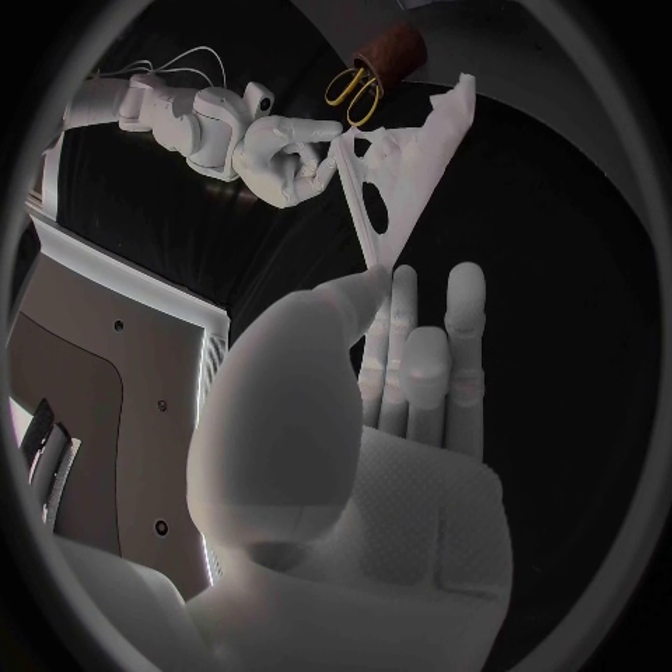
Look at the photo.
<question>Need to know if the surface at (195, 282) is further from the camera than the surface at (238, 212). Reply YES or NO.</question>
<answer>YES</answer>
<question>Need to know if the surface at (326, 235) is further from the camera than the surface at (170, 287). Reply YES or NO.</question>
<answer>NO</answer>
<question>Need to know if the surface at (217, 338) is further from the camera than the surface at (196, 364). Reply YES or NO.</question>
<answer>YES</answer>
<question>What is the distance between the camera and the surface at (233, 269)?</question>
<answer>About 126.2 centimetres</answer>
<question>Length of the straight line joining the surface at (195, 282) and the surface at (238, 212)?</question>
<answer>About 58.4 centimetres</answer>
